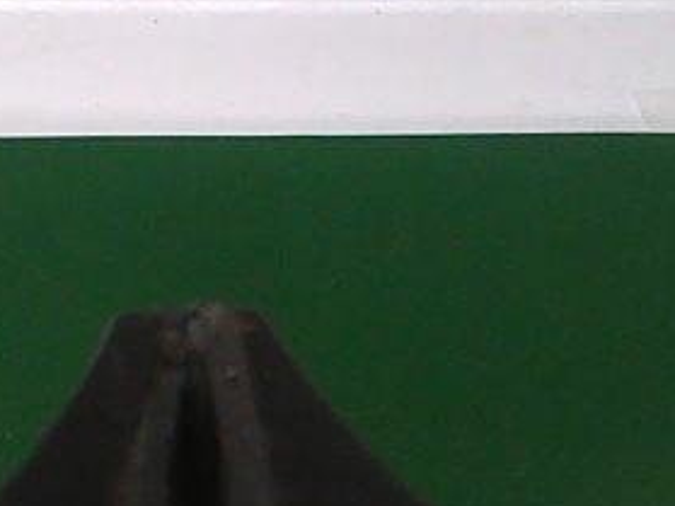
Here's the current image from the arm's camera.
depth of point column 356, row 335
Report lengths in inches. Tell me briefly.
The depth is 15 inches.
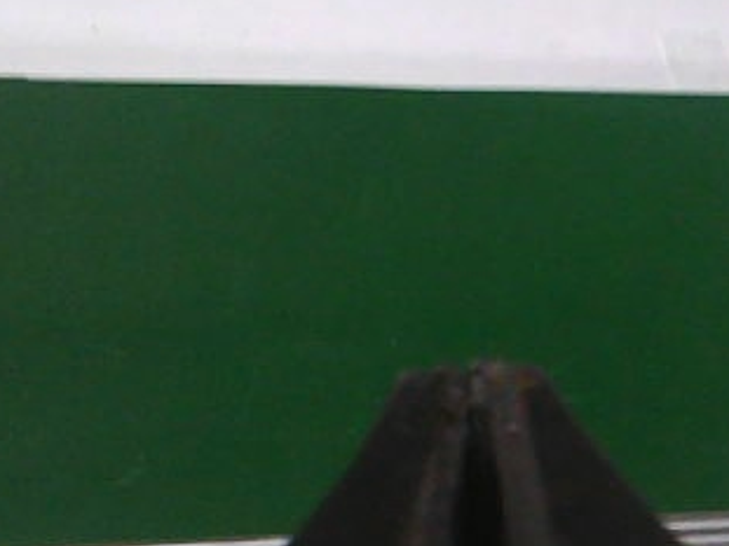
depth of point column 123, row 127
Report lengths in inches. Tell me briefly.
The depth is 14 inches.
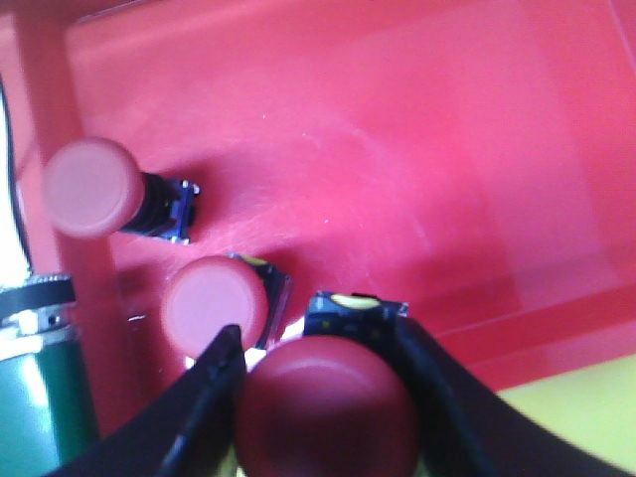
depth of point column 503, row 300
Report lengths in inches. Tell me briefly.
The depth is 10 inches.
